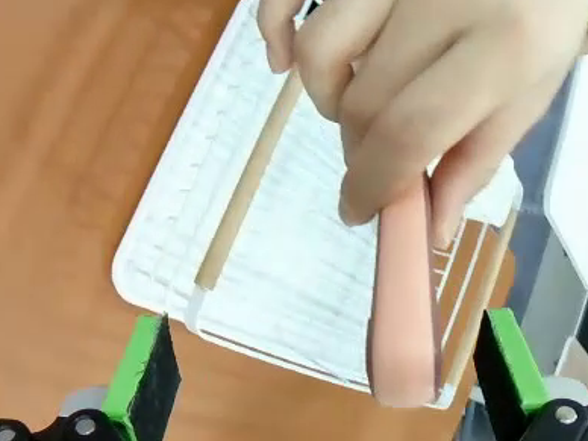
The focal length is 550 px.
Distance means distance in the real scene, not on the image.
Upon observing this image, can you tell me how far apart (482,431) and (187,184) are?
2.169m

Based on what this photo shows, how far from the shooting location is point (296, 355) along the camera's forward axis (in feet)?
2.041

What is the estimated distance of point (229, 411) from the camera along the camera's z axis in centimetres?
57.0

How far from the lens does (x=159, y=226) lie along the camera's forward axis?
46.8cm

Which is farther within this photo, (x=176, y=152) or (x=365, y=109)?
(x=176, y=152)

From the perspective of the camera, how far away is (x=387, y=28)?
0.610ft

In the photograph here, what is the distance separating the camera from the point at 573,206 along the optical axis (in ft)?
3.747

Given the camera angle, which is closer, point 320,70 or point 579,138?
point 320,70

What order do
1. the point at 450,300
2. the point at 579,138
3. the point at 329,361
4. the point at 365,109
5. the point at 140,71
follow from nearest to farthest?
the point at 365,109
the point at 140,71
the point at 329,361
the point at 450,300
the point at 579,138

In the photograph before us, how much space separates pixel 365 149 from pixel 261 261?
0.381 meters

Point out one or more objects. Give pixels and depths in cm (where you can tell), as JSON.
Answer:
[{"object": "pink handle", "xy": [405, 309]}, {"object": "rack", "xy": [288, 272], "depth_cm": 59.2}]

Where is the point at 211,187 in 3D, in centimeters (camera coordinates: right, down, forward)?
(-7.7, -3.0, 50.5)

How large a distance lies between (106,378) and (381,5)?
1.332 feet

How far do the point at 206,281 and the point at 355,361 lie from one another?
1.333 ft

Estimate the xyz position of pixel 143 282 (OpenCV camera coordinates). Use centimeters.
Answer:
(-13.1, 5.5, 46.6)

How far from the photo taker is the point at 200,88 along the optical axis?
47.4 cm

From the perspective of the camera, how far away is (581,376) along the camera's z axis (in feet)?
6.101

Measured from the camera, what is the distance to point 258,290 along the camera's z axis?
567 millimetres
